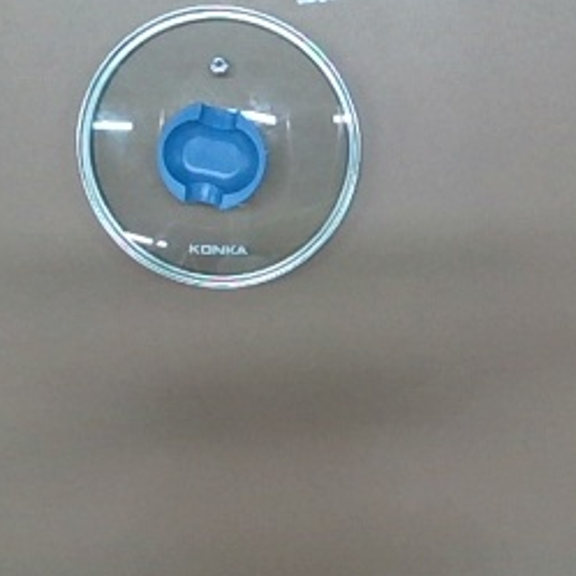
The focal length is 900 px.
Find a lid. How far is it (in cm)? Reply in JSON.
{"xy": [220, 146], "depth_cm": 51.9}
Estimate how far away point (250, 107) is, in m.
0.54
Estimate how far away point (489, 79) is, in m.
0.54
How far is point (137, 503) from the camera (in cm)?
60.3
